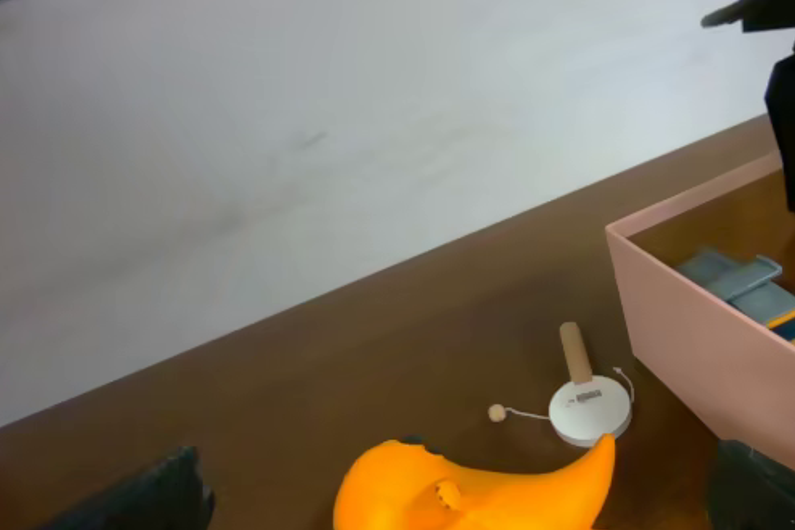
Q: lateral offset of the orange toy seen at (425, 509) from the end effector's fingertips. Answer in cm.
left by 1.6 cm
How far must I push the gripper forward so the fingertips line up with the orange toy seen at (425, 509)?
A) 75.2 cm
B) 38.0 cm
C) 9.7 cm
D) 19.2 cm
C
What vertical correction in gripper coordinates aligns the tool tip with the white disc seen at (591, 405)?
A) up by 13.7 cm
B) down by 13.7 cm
B
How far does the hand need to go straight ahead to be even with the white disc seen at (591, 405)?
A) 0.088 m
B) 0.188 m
B
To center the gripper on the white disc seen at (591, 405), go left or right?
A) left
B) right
B
